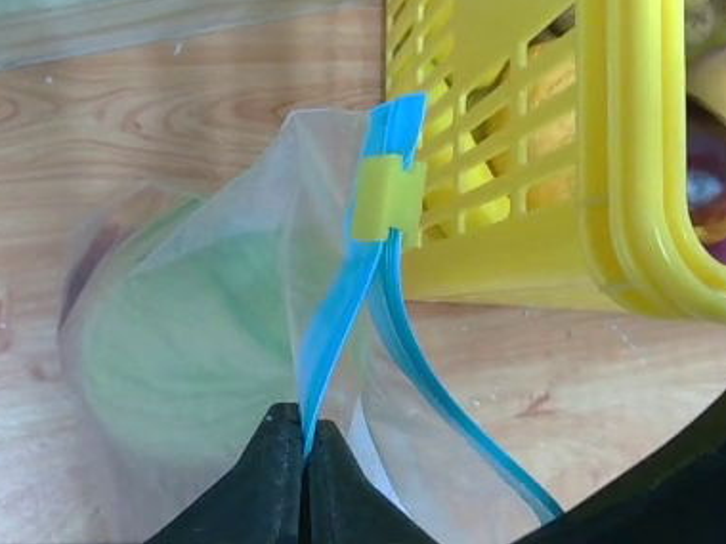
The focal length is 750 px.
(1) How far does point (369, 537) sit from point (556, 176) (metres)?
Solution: Estimated: 0.152 m.
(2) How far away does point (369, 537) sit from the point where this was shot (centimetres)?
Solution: Somewhere near 8.4 cm.
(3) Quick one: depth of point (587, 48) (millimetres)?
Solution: Its depth is about 177 mm.
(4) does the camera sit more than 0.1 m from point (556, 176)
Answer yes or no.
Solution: Yes
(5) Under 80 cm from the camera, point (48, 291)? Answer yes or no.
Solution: Yes
